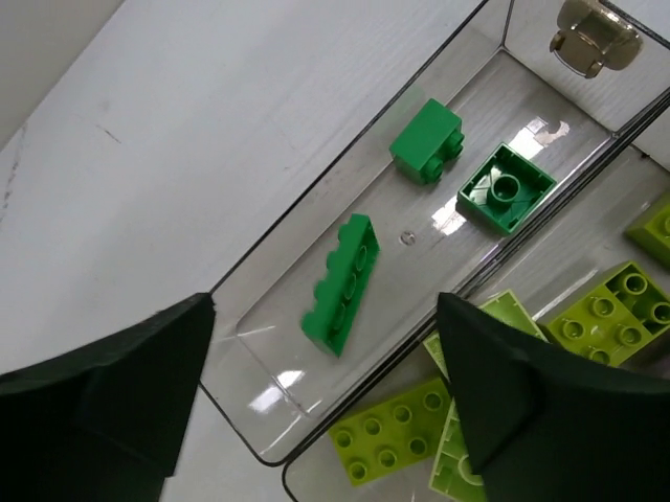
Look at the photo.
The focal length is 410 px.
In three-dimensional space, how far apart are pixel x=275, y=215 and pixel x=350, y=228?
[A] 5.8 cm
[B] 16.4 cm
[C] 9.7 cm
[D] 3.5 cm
A

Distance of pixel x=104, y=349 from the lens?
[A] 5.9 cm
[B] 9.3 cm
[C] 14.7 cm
B

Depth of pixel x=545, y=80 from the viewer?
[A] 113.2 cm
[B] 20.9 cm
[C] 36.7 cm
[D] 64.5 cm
B

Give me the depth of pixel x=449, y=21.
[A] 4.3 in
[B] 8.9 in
B

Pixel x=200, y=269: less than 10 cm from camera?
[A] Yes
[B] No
B

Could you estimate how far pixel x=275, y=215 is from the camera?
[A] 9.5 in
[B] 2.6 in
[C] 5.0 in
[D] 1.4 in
A

